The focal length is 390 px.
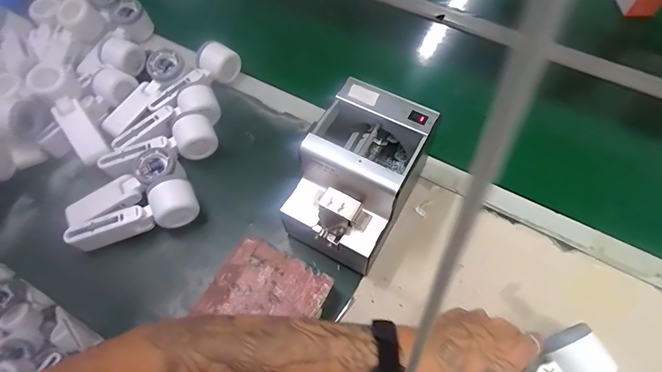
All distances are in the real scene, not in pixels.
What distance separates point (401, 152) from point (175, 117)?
330 mm

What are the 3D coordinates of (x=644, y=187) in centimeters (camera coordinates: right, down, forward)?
(99.3, 0.4, 122.1)

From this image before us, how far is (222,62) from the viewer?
0.629 m

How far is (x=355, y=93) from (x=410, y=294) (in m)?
0.262

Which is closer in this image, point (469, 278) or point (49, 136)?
point (469, 278)

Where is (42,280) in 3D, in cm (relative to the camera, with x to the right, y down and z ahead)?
(-37.0, 12.2, 49.4)

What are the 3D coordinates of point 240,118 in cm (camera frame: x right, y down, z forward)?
(-14.4, -10.8, 61.4)

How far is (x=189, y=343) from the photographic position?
12.77 inches

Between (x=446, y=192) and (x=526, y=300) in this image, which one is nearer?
(x=526, y=300)

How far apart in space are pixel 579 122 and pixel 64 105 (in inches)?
55.28

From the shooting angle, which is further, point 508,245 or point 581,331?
point 508,245

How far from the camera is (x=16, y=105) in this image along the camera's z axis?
1.780ft

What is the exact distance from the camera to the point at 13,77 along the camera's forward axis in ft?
1.912

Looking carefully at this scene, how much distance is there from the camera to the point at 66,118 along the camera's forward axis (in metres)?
0.552

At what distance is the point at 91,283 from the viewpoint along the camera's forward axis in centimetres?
49.9

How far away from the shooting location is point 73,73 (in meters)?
0.616

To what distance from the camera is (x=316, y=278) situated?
46.2cm

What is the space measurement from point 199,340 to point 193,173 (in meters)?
0.298

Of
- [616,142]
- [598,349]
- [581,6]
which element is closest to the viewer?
[598,349]

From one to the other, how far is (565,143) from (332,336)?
128.7 cm

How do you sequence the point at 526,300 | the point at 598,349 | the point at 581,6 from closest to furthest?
1. the point at 598,349
2. the point at 526,300
3. the point at 581,6

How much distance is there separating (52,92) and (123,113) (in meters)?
0.091

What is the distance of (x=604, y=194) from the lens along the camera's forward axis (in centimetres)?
129.6
